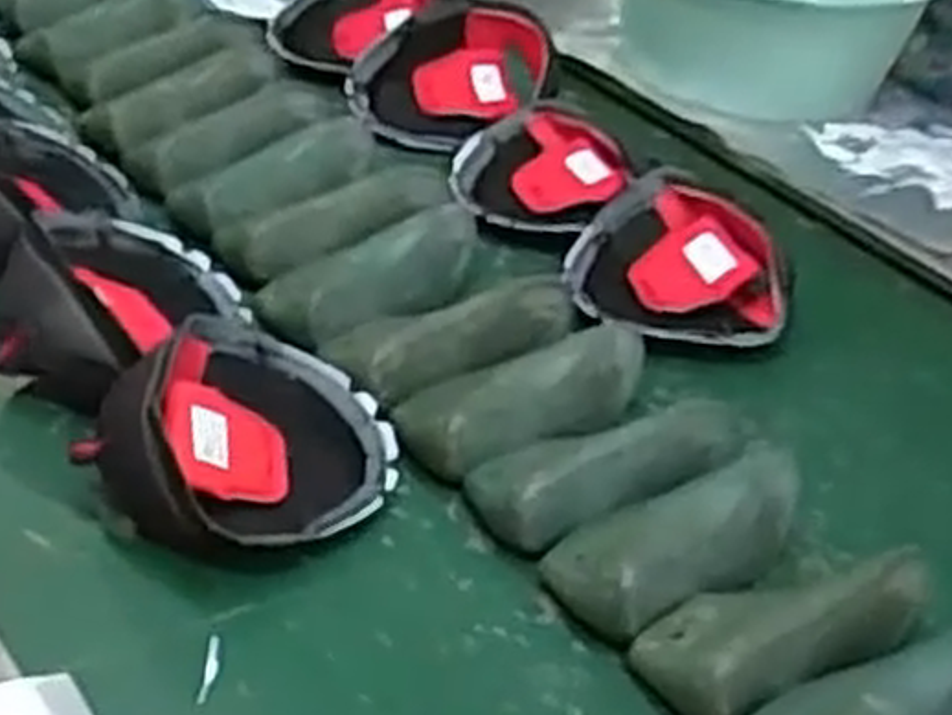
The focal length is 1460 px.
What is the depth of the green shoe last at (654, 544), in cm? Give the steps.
Edges: (556, 603), (800, 480)
True span: about 15.8 cm
Span in the image = sqrt((800 - 556)^2 + (603 - 480)^2) = 273 px
Depth = focal length * true span / span in the image = 1460 * 15.8 / 273 = 84.5 cm
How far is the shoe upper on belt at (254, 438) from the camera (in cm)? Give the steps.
Edges: (72, 449), (396, 449)
True span: about 19.0 cm
Span in the image = 396 - 72 = 324 px
Depth = focal length * true span / span in the image = 1460 * 19.0 / 324 = 85.6 cm
